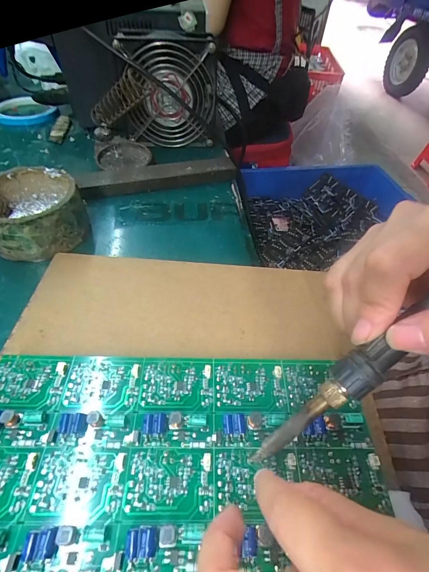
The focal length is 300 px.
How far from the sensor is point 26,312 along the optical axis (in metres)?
0.23

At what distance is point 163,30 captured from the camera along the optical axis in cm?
32.4

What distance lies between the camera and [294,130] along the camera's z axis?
123.8 centimetres

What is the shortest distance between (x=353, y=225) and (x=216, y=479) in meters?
0.93

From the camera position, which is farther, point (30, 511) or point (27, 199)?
point (27, 199)

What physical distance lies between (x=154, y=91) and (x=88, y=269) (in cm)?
23.4

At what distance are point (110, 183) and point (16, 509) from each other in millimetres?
287

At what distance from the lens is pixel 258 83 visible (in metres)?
0.79

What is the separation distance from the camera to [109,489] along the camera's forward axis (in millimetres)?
154

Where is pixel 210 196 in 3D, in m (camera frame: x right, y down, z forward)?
(-0.005, -0.103, 0.350)

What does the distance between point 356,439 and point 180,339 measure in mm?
129

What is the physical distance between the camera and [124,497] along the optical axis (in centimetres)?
15.2

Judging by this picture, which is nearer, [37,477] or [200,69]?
[37,477]

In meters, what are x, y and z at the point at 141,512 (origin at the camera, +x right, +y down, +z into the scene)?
(-0.036, 0.111, 0.148)

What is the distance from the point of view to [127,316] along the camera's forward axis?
23.7 cm

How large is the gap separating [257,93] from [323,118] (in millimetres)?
523

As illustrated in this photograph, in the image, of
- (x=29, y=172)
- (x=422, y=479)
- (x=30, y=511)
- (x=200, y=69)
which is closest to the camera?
(x=30, y=511)

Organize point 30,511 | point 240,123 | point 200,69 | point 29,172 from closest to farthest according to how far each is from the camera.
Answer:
1. point 30,511
2. point 29,172
3. point 200,69
4. point 240,123

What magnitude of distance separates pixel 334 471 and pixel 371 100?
2.45 m

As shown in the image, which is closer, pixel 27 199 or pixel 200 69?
pixel 27 199

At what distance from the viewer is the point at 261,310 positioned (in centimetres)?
24.9

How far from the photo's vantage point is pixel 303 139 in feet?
3.96

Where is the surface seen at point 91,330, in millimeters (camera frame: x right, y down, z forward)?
(-92, 34, 227)
